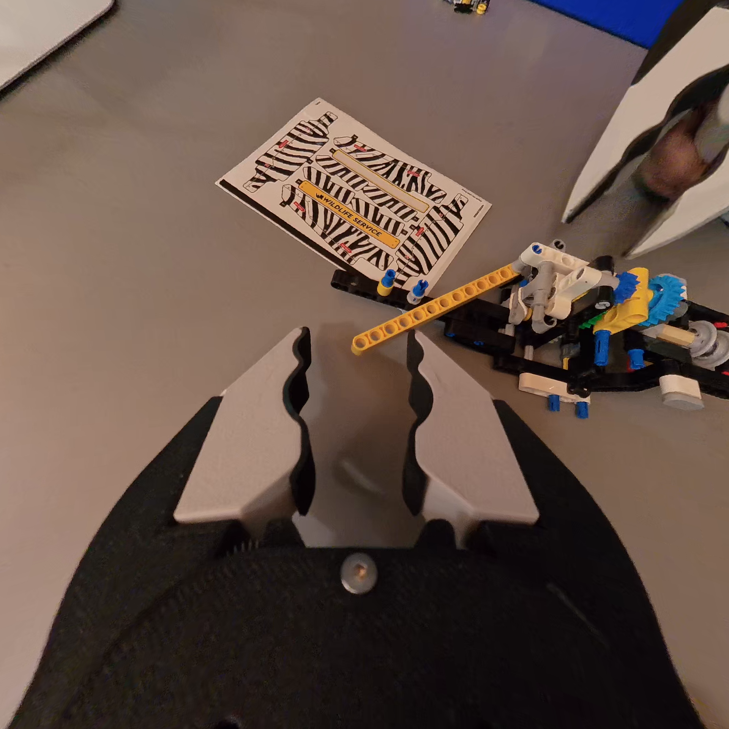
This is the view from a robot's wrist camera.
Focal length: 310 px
Relative to the camera, the spot at pixel (501, 192) sits at a depth of 21 cm.
The distance from the camera to the yellow beam at (434, 305) comes out to 15 cm.
Going straight from the yellow beam at (434, 305) to the spot at pixel (678, 400) covers 11 cm.
The camera sees the spot at pixel (615, 330) at a depth of 14 cm.
Along the camera's viewing axis, the spot at pixel (67, 203) is 17 cm out.
The z-distance from the camera to the spot at pixel (667, 37) is 14 cm.
